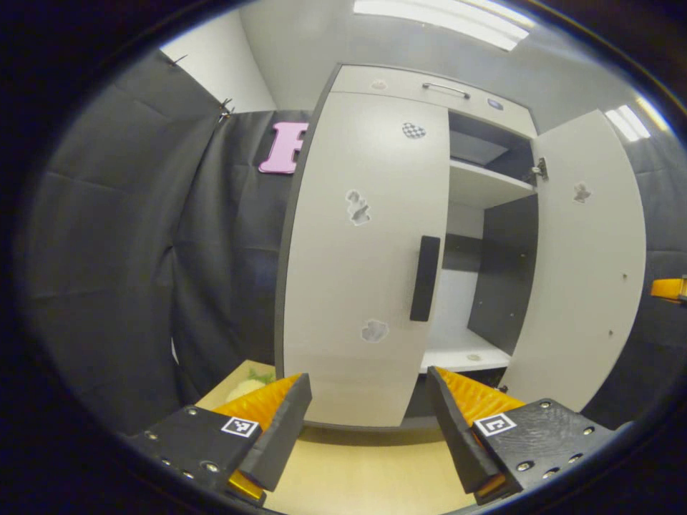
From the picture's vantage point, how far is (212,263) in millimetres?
885

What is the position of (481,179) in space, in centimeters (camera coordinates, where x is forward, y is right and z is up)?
(42.2, 30.9, 20.6)

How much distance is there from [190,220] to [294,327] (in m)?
0.847

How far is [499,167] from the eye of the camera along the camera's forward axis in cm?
53.4

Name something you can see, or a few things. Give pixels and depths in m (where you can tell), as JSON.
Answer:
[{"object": "shoe cabinet", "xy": [368, 236], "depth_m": 0.379}, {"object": "tabletop", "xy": [353, 472]}]

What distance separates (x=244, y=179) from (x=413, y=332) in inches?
37.88

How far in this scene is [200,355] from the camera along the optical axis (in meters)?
0.871

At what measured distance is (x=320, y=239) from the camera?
0.383 m

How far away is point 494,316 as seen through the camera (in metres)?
0.536

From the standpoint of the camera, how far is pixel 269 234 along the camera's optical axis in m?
0.912

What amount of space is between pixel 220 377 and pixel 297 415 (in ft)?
3.788

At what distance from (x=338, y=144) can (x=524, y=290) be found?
55.9 centimetres

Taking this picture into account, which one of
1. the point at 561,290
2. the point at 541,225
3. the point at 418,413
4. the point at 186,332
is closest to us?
the point at 561,290

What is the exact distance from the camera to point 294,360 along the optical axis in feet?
1.291

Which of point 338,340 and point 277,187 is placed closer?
point 338,340

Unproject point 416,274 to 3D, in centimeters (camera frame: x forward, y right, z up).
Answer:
(37.7, 12.4, -3.3)

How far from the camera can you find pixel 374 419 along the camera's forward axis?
390 millimetres

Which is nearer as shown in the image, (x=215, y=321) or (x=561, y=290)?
(x=561, y=290)
